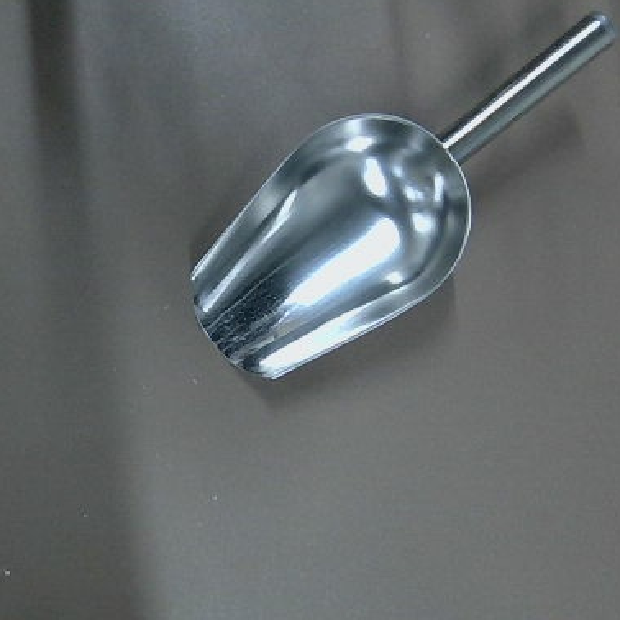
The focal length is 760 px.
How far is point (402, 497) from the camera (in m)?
0.403
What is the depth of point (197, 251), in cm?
41.1
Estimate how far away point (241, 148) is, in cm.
41.2
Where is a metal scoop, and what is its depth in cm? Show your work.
Location: (356, 228)
Edge pixels: (347, 119), (467, 238)
Span in pixels = sqrt((467 - 347)**2 + (238 - 119)**2) = 169 px
Real span ~ 8.3 cm
Depth = focal length * real span / span in pixels = 760 * 8.3 / 169 = 37.3 cm
